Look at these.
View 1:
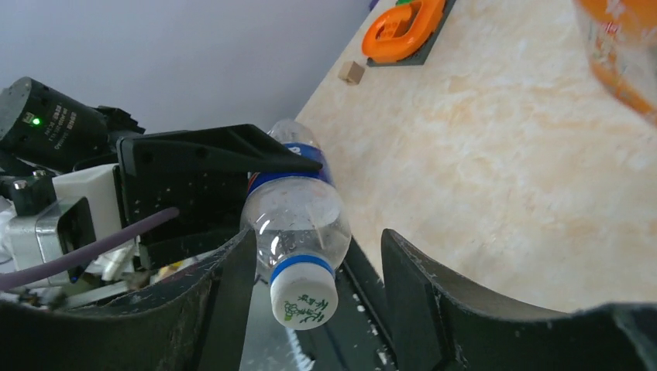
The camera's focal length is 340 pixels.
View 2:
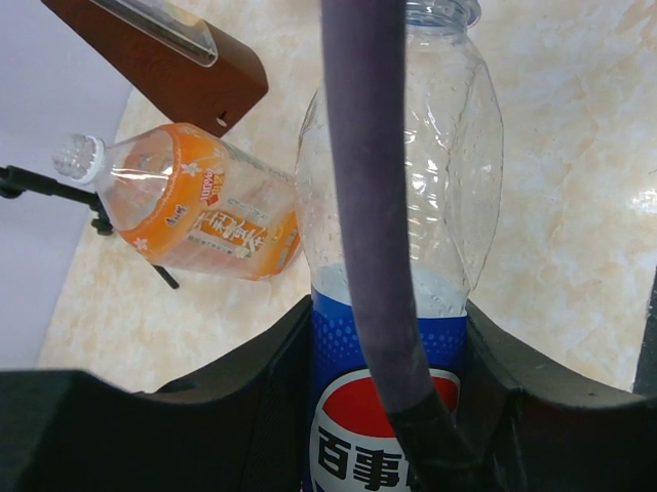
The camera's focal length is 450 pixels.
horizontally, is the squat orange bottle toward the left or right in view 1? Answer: Right.
